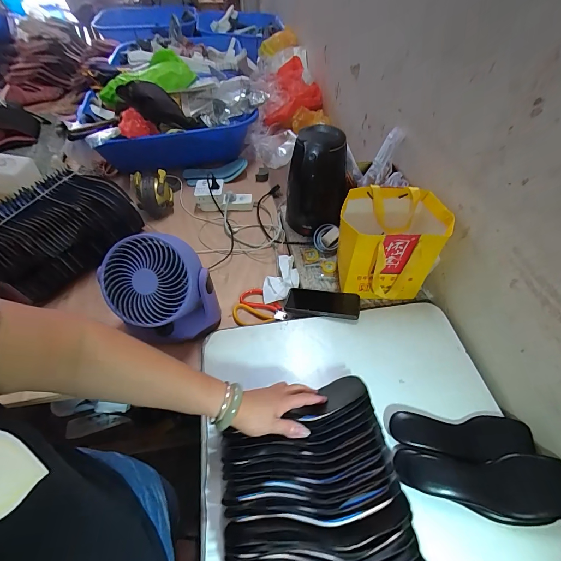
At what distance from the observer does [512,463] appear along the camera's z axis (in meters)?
0.46

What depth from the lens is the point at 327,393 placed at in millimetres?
535

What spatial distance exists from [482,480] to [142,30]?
2.13 m

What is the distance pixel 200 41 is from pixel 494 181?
1.56 m

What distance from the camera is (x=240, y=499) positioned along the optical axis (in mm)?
427

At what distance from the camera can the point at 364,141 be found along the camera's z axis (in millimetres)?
991

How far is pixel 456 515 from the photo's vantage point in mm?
451

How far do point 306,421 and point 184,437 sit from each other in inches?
33.01

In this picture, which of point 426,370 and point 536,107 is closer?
point 536,107

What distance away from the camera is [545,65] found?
1.402 feet

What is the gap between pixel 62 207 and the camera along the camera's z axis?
744mm

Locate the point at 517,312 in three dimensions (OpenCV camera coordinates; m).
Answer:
(0.393, 0.053, 0.518)

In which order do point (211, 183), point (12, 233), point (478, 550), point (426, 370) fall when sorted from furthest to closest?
point (211, 183) → point (12, 233) → point (426, 370) → point (478, 550)

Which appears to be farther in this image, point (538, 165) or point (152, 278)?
point (152, 278)

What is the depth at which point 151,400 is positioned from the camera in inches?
15.58

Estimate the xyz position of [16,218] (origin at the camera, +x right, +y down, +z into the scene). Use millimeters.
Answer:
(-603, -142, 712)

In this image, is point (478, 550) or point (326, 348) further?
point (326, 348)

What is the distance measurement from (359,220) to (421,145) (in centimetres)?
23.6

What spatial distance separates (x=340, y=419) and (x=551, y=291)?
0.36 m

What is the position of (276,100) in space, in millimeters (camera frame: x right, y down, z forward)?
(-14, -728, 1265)

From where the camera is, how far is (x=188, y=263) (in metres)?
0.58

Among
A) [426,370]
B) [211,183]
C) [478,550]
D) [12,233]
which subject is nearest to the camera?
[478,550]

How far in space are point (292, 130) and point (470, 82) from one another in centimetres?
77.8
